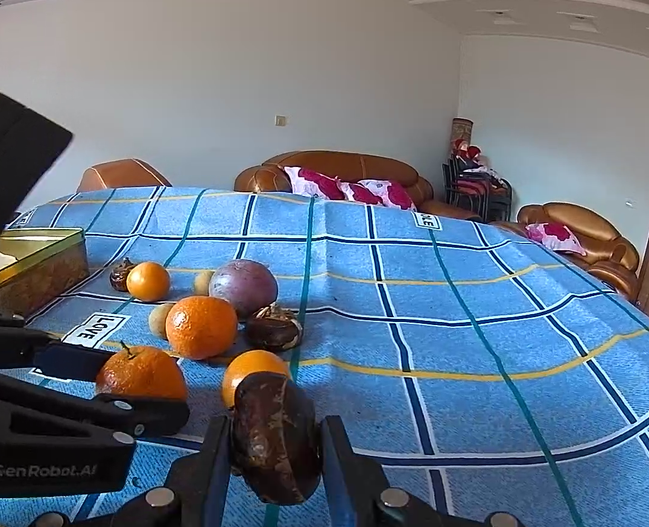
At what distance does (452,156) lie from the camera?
12.822ft

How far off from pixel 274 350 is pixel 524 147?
4.36 meters

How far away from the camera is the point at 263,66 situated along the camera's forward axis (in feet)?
8.90

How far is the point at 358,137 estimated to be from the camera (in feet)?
11.25

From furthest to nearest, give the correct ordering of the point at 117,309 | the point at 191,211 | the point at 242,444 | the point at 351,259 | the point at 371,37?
the point at 371,37 > the point at 191,211 > the point at 351,259 > the point at 117,309 > the point at 242,444

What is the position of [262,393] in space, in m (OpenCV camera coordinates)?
(-0.019, 0.039, 0.106)

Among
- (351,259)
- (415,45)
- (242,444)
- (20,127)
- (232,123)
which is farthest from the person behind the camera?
(415,45)

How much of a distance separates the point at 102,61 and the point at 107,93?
0.26 meters

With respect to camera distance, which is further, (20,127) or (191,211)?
(191,211)

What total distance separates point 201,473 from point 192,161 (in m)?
2.82

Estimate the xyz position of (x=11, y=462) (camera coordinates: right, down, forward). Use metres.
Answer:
(-0.074, 0.044, 0.054)

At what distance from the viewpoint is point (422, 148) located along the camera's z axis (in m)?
3.98

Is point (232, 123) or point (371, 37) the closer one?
point (232, 123)

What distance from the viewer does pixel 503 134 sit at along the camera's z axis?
381.8 cm

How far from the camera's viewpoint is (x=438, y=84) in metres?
3.90

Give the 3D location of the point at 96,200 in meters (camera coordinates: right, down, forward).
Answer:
(-0.347, -0.113, 0.494)

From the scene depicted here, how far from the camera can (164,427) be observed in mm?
139

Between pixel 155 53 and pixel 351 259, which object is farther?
pixel 155 53

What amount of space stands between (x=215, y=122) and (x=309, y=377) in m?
2.79

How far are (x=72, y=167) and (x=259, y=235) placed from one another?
7.828ft

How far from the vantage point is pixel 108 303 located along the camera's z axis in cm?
28.8

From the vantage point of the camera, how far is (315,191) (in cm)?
253.8

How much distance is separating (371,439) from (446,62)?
4.78 m
